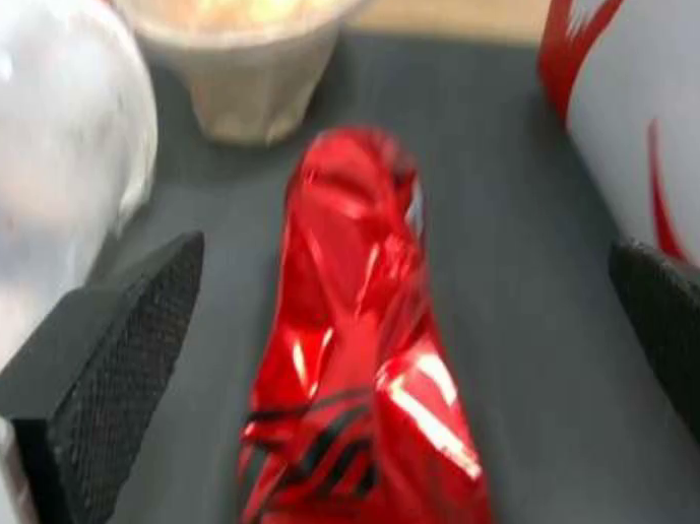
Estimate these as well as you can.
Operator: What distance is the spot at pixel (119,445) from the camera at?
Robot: 0.089 m.
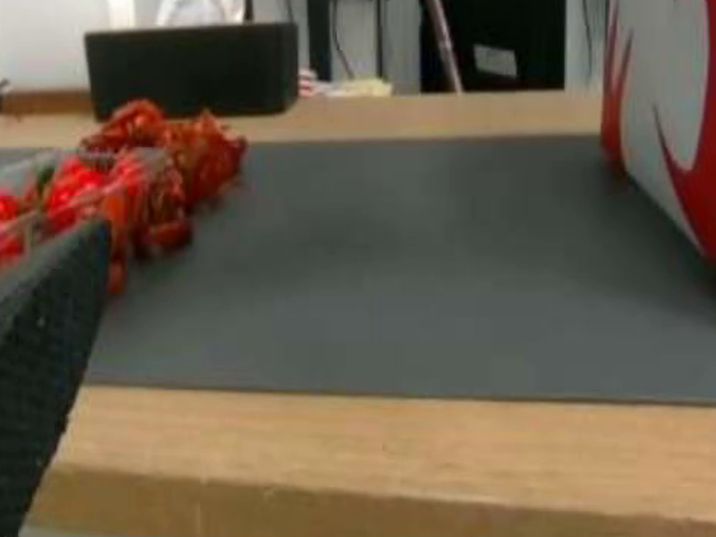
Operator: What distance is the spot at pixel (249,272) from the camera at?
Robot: 0.429 m.
